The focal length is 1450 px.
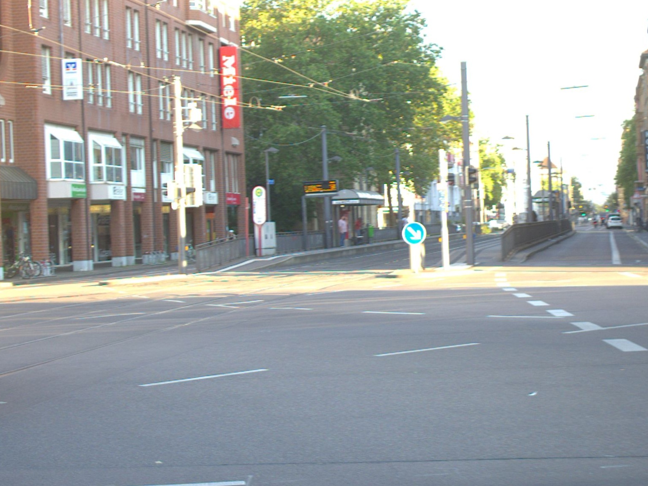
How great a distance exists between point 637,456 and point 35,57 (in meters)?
54.8

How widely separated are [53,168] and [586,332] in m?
45.9

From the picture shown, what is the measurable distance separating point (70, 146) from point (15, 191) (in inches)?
227

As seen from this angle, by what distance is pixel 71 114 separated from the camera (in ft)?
207

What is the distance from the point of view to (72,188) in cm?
6239

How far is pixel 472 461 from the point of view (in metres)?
9.20

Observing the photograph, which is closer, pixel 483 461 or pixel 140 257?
pixel 483 461

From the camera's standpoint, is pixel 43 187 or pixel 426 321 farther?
pixel 43 187

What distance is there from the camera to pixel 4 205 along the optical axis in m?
56.5

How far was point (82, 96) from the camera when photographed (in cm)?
6376

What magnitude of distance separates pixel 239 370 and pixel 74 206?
190 ft

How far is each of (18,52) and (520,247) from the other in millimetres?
23457

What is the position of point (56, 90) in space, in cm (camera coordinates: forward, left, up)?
(6160, 1137, 644)

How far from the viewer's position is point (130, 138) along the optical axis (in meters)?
71.1

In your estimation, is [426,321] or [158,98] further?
[158,98]

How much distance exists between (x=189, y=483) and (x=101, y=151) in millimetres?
59396

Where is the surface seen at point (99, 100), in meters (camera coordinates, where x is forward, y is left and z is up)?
(66.80, 10.33, 6.50)

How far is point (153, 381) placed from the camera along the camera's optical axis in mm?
14814

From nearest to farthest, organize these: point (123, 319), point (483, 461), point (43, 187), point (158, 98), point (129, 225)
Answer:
1. point (483, 461)
2. point (123, 319)
3. point (43, 187)
4. point (129, 225)
5. point (158, 98)

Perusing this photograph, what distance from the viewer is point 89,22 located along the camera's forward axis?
216 feet

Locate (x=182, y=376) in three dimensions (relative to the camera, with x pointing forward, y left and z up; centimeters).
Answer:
(1523, 149, -139)

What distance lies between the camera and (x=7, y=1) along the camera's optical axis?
61323 millimetres

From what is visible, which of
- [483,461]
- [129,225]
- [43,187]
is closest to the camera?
[483,461]
